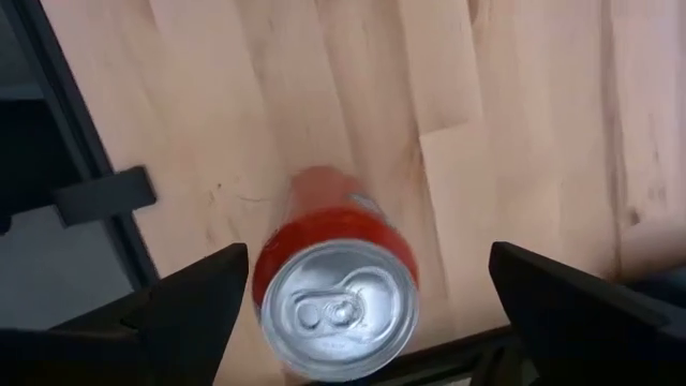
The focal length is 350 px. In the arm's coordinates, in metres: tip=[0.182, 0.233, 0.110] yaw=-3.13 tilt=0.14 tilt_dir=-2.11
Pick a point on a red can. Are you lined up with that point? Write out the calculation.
Red can: at (334, 281)
Spot straight below the gripper: (369, 243)
Offset right in the image ≈ -0.012 m
Offset up in the image ≈ -0.013 m
Image right, in the arm's axes = (cos(yaw), sin(yaw)) = (cos(-3.13), sin(-3.13)) = (-1.000, -0.012)
Image up, in the arm's axes = (-sin(yaw), cos(yaw)) = (0.012, -1.000)
Move = offset right · image right + offset up · image up = -0.012 · (-1.000, -0.012) + (-0.013) · (0.012, -1.000) = (0.012, 0.013) m
New position = tip + move = (0.182, 0.233) + (0.012, 0.013) = (0.194, 0.246) m
Length of the move = √(0.012² + 0.013²) = 0.018 m
Lined up (within 0.02 m)? 0.018 < 0.02, so yes
